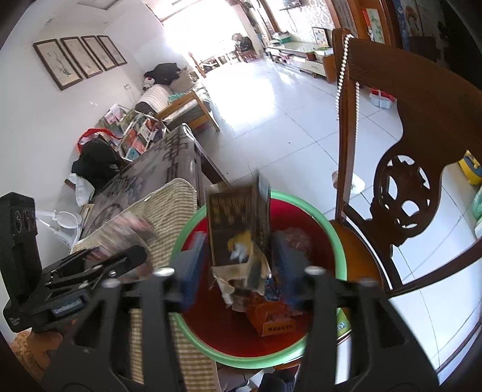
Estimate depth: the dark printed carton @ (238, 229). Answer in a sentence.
The dark printed carton @ (238, 229) appears at a camera distance of 11.7 cm.
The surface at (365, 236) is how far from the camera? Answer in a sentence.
The range from the camera to the surface at (365, 236) is 40.5 cm.
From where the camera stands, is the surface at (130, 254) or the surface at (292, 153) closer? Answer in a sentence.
Of the surface at (130, 254) and the surface at (292, 153), the camera is closer to the surface at (130, 254).
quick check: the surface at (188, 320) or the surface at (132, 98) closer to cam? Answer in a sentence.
Comparing the surface at (188, 320) with the surface at (132, 98), the nearer to the camera is the surface at (188, 320).
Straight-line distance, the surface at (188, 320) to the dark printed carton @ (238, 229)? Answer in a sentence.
Measured in 3D, the distance from the surface at (188, 320) to the dark printed carton @ (238, 229) is 19.0 cm.
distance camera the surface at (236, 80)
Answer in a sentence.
The surface at (236, 80) lies at roughly 317.2 cm from the camera.
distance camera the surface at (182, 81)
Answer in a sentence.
The distance from the camera to the surface at (182, 81) is 278.5 cm.
